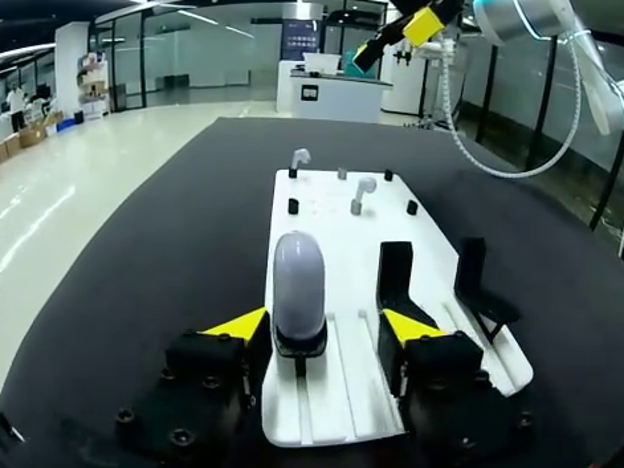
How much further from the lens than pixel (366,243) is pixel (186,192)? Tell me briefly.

My estimate is 7.4 cm.

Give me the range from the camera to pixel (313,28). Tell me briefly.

It's 339.0 cm away.

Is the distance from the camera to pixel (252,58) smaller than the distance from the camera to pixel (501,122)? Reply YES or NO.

NO

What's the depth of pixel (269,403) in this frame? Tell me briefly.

11.5 cm.

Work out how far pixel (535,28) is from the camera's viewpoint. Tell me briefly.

Roughly 22.3 cm.

